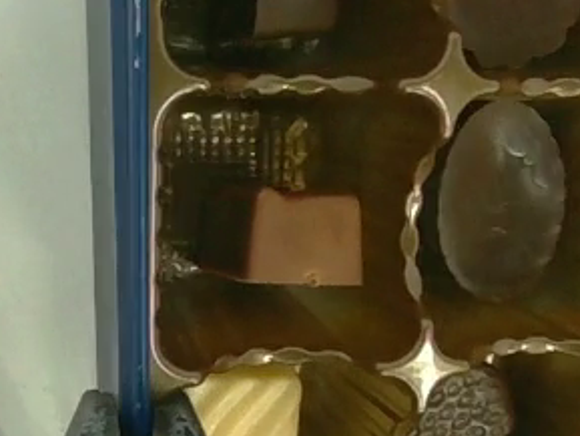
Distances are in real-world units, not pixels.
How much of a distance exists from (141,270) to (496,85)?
6.6 cm

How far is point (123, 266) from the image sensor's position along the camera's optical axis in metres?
0.117

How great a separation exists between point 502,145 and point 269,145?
4.1 cm

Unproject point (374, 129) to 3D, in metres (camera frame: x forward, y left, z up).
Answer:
(0.148, -0.013, 0.014)

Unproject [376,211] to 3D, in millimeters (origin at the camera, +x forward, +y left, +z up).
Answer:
(147, -13, 1)

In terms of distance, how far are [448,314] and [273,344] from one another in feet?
0.114

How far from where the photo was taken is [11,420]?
0.538 feet

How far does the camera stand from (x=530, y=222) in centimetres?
16.5

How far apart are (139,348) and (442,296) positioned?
6.6 cm

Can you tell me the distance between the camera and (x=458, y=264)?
0.164 m

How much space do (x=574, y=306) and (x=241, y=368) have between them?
0.062 m

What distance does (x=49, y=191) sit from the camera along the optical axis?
0.532 ft

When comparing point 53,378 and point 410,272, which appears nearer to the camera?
point 410,272

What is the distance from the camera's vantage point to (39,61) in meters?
0.158

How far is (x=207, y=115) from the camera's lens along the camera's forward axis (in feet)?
0.502

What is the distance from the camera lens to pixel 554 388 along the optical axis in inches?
6.74

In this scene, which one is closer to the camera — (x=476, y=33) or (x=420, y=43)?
(x=420, y=43)

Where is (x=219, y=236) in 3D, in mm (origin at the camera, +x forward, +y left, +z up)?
(149, 12, -3)

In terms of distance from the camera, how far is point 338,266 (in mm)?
144

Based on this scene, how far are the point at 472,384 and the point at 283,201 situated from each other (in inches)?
2.44
